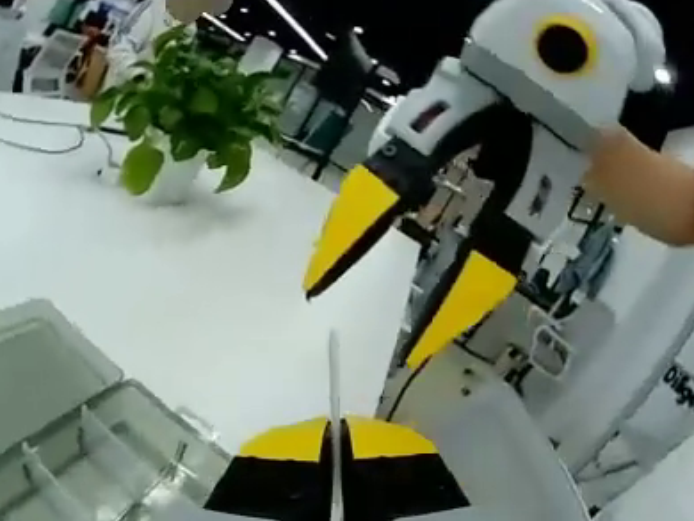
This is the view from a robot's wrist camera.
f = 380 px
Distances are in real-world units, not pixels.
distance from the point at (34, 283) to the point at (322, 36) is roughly 571.4 centimeters
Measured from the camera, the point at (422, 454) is 8.3 centimeters away.
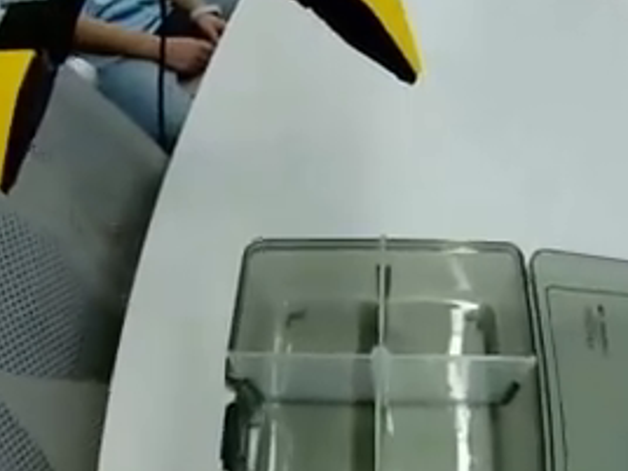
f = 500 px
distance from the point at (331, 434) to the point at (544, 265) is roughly 11.6 centimeters
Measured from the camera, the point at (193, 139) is 32.7 centimeters away.
